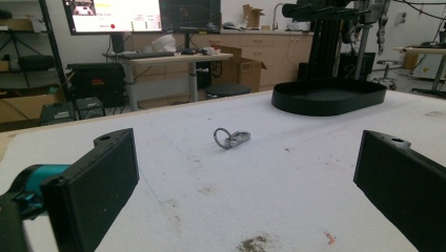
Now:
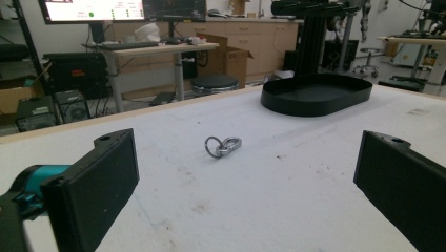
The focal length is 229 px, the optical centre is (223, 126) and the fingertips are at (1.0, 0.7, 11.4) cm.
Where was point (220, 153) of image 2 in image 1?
[229, 144]
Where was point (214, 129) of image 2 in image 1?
[224, 125]
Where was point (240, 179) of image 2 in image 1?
[247, 166]
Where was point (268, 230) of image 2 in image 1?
[273, 211]
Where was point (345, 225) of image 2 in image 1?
[352, 210]
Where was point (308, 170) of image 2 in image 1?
[317, 161]
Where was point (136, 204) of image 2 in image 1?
[145, 184]
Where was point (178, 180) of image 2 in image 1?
[186, 166]
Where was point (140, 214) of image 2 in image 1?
[148, 193]
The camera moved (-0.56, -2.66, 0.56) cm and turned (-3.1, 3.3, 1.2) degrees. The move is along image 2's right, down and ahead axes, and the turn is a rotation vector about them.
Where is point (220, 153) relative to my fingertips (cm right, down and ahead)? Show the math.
In image 1: (229, 144)
Lens distortion: small
Corrected for the turn = (229, 144) rotated by (3.1, -3.3, -1.2) degrees = (216, 132)
Parallax in y = 132 - 153 = -21 px
Pixels from centre = 132 - 126 = 6 px
Depth = (focal length * move down - pixels from centre * move ahead) / parallax = (229 * (-2.66) - 6 * 0.56) / (-21) = (-609.14 - 3.36) / (-21) = -612.5 / (-21) = 29.2 cm
Right of the camera: about -0.3 cm
Down from the camera: about 3.6 cm
From the fingertips = (right, down, depth) - fingertips = (-0.3, 3.6, 29.2) - (1.0, 0.7, 11.4) = (-1.3, 2.9, 17.8) cm
Between the fingers? no
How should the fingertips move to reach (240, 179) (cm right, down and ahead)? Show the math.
In image 1: (247, 166)
Lens distortion: small
Corrected for the turn = (247, 166) rotated by (3.1, -3.3, -1.2) degrees = (234, 153)
Parallax in y = 153 - 179 = -26 px
Pixels from centre = 153 - 126 = 27 px
Depth = (focal length * move down - pixels from centre * move ahead) / parallax = (229 * (-2.66) - 27 * 0.56) / (-26) = (-609.14 - 15.12) / (-26) = -624.26 / (-26) = 24.0 cm
Right of the camera = (x - centre x) * depth / focal length = (240 - 223) * 24.0 / 229 = 1.8 cm
Down from the camera = (y - centre y) * depth / focal length = (179 - 126) * 24.0 / 229 = 5.6 cm
From the fingertips = (right, down, depth) - fingertips = (1.8, 5.6, 24.0) - (1.0, 0.7, 11.4) = (0.8, 4.9, 12.6) cm
Between the fingers? no
